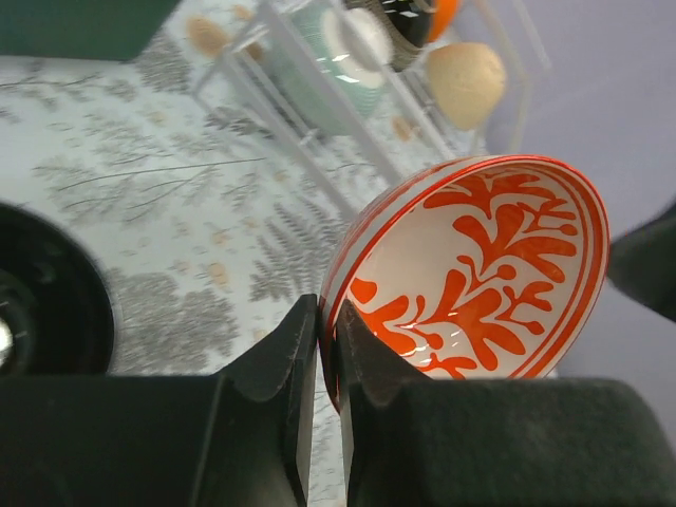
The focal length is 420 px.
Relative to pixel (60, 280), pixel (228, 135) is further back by 0.145 m.
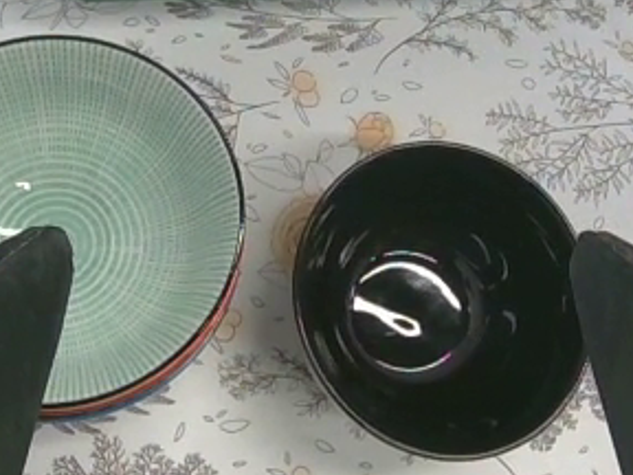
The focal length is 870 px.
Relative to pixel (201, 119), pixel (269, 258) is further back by 0.086 m.
